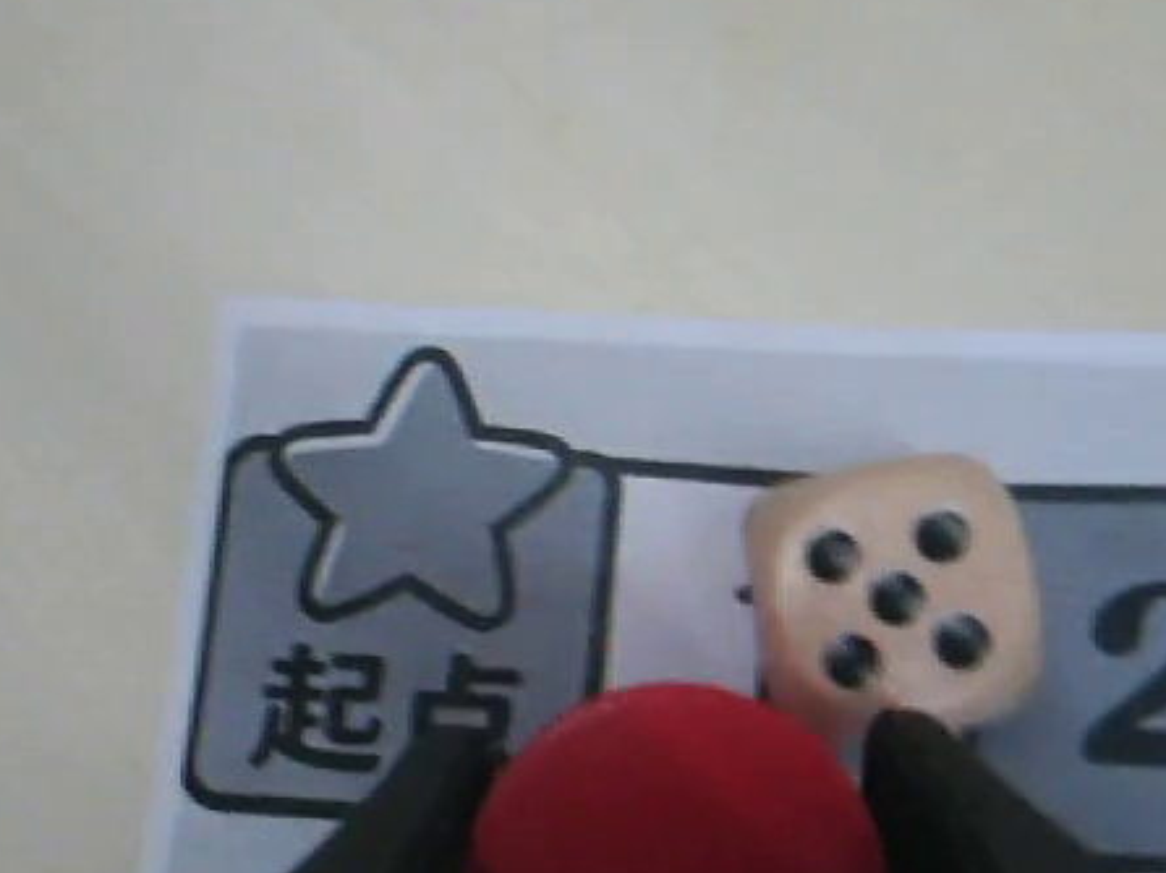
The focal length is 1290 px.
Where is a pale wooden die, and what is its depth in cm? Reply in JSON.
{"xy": [840, 542], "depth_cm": 13.7}
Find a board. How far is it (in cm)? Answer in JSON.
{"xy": [474, 516], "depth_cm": 17.1}
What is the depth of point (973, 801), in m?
0.10
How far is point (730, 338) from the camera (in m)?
0.17
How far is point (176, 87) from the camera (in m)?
0.18
